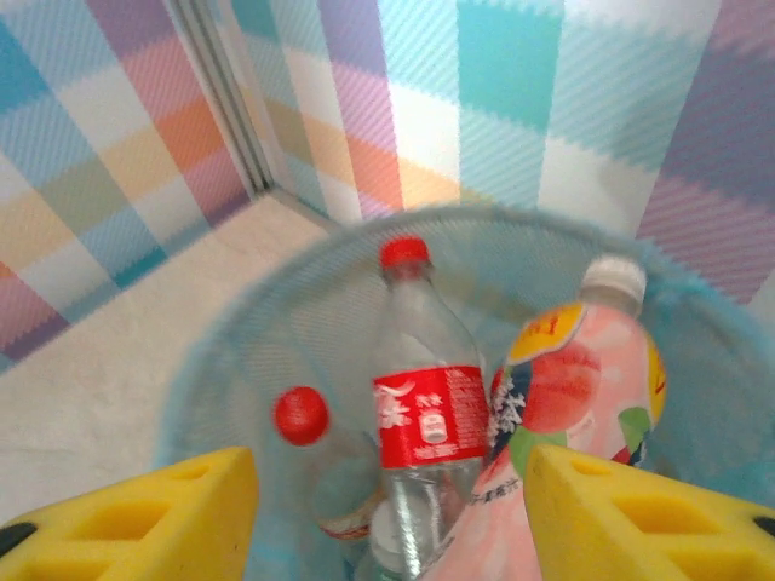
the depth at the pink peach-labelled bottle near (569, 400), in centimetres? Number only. 18.5
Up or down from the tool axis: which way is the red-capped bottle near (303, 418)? down
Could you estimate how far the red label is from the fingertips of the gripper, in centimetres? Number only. 14.3
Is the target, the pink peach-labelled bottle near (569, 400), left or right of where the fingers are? right
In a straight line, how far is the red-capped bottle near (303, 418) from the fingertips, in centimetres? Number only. 16.7
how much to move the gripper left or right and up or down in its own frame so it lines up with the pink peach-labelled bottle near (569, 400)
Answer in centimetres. right 7.1, down 4.7
